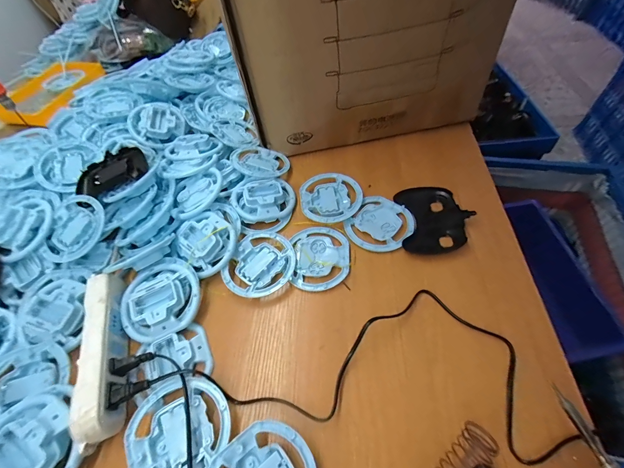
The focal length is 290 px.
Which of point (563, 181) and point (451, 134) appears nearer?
point (451, 134)

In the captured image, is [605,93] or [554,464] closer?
[554,464]

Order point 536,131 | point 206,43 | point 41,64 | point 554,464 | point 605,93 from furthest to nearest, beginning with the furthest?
point 605,93
point 536,131
point 41,64
point 206,43
point 554,464

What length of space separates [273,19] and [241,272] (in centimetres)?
34.1

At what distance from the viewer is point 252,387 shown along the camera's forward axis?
0.341 meters

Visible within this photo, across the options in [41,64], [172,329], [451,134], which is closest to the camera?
[172,329]

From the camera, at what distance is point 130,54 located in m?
0.824

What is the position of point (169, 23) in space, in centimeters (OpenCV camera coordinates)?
(-41.5, -61.2, 84.6)

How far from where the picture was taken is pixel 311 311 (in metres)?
0.390

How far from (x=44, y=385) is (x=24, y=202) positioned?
29.6cm

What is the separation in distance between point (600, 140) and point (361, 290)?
74.48 inches

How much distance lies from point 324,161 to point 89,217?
1.323ft

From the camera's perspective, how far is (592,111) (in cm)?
150.3

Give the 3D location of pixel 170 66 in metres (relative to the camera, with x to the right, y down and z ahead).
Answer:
(-0.340, -0.404, 0.699)

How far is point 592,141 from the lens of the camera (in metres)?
1.546

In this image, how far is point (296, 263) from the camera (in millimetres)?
421

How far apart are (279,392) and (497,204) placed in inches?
16.46

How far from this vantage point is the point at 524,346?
13.60 inches

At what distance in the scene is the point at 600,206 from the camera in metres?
0.938

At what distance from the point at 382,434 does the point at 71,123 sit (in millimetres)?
788

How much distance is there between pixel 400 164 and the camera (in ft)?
1.788

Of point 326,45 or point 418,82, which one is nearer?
point 326,45

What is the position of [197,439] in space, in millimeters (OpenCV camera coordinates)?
(-122, 219, 309)
